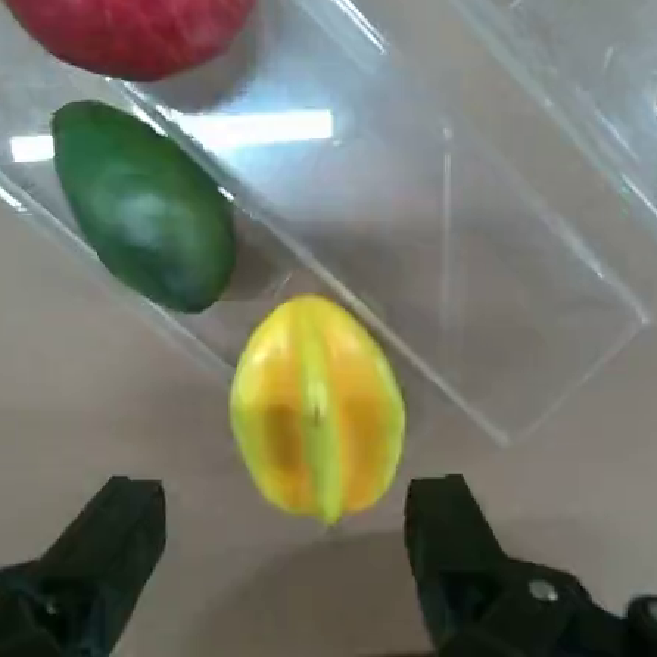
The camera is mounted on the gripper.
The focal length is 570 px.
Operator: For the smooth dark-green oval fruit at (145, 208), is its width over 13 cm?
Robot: No
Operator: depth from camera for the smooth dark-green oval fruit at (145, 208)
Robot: ~8.4 in
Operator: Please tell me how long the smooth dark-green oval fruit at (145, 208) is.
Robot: ~3.8 in
